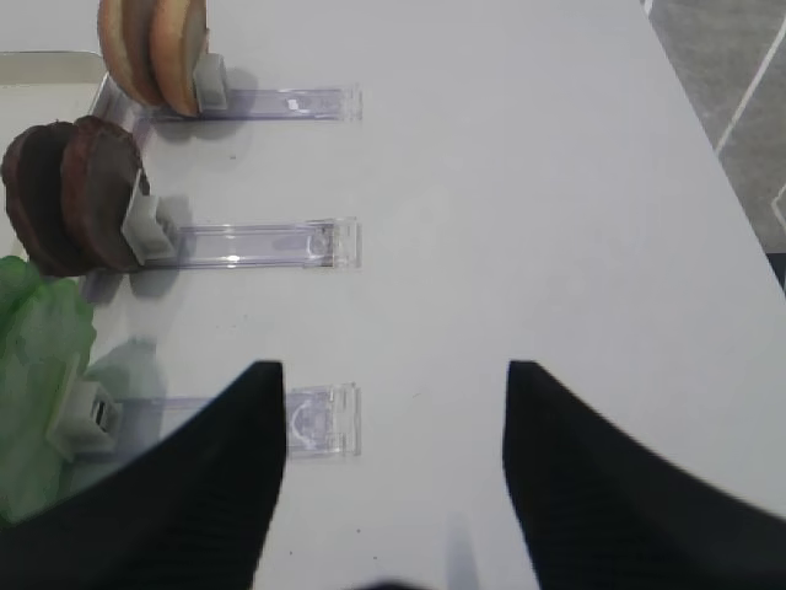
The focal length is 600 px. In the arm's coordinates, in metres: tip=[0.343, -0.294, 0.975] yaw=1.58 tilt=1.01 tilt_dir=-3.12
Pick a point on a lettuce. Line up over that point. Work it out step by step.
Lettuce: at (38, 368)
Where the gripper would land: (396, 578)
Gap right in the picture ≈ -0.144 m
Gap up in the picture ≈ 0.062 m
Picture right, in the arm's axes = (cos(yaw), sin(yaw)) = (cos(1.58), sin(1.58)) = (-0.009, 1.000)
Picture up, in the arm's axes = (-sin(yaw), cos(yaw)) = (-1.000, -0.009)
Move = gap right × picture right + gap up × picture up = -0.144 × (-0.009, 1.000) + 0.062 × (-1.000, -0.009) = (-0.061, -0.145) m
Target = tip + move = (0.343, -0.294) + (-0.061, -0.145) = (0.282, -0.439) m
Length of the move = √((-0.061)² + (-0.145)²) = 0.157 m
Lined up before moving (within 0.02 m)? 0.157 ≥ 0.02, so no
